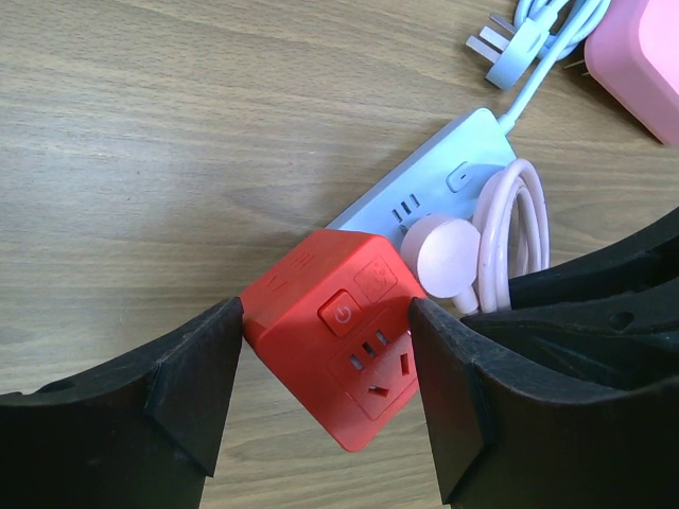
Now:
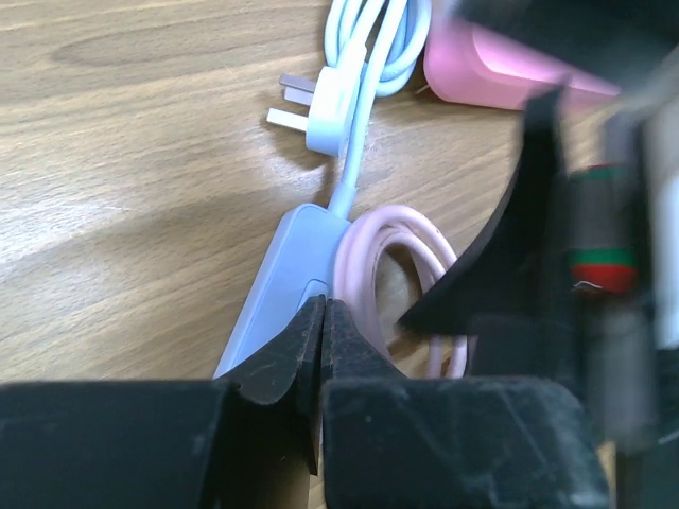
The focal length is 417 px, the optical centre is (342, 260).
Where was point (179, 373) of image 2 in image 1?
[327, 179]
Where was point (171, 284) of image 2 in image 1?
[350, 111]
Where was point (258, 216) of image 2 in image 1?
[425, 96]
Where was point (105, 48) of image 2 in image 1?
out of view
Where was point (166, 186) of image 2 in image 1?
[376, 40]
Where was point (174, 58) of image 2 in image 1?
out of view
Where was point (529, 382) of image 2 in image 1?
on the gripper
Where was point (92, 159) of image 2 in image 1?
out of view
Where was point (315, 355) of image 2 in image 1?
on the gripper
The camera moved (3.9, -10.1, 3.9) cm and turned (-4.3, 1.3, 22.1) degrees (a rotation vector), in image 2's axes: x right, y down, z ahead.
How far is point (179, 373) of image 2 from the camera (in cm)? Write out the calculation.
In image 1: (327, 179)
Lens distortion: small
With the camera's turn undone = (327, 179) rotated by (4.3, -1.3, -22.1) degrees = (281, 160)
Disparity in y = 160 - 373 = -213 px
Pixels from centre = 160 - 260 = -100 px
Depth = (focal length · move down - pixels from centre · move ahead) / disparity = (417 · (-10.1) - (-100) · 3.9) / (-213) = (-4211.7 - (-390)) / (-213) = -3821.7 / (-213) = 17.9 cm
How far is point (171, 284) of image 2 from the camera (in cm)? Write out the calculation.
In image 1: (350, 111)
Lens distortion: small
With the camera's turn undone = (350, 111) rotated by (4.3, -1.3, -22.1) degrees = (276, 85)
Disparity in y = 85 - 284 = -199 px
Pixels from centre = 85 - 260 = -175 px
Depth = (focal length · move down - pixels from centre · move ahead) / disparity = (417 · (-10.1) - (-175) · 3.9) / (-199) = (-4211.7 - (-682.5)) / (-199) = -3529.2 / (-199) = 17.7 cm
